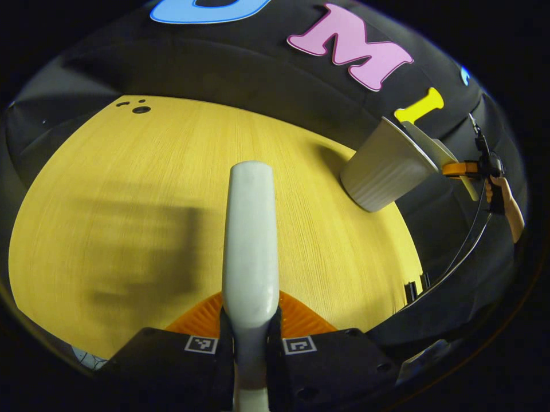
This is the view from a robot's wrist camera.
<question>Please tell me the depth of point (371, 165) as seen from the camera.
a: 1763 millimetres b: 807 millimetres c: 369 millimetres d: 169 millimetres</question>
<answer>c</answer>
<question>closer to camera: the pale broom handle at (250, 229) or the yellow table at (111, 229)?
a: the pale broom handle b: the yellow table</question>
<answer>a</answer>
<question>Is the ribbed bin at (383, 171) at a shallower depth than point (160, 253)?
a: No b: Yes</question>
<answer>a</answer>
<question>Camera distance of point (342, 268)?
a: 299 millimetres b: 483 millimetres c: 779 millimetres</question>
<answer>a</answer>
